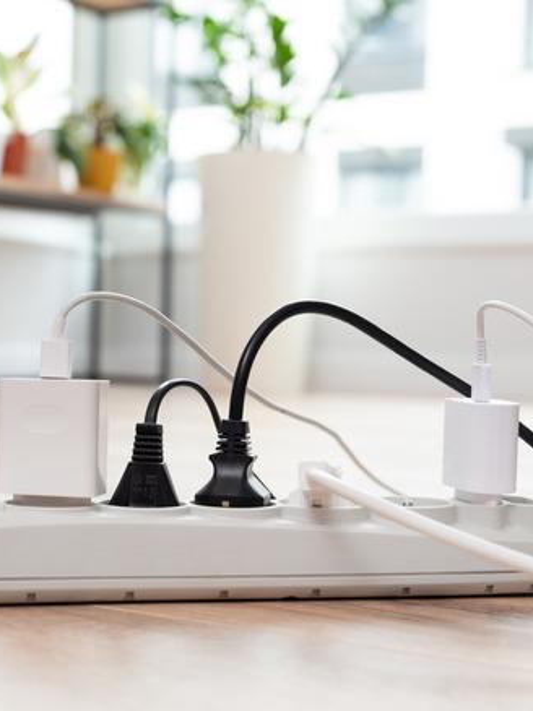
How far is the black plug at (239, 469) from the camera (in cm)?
67.1
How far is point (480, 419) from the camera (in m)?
0.66
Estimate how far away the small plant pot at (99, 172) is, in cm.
331.2
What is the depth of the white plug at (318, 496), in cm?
65.9
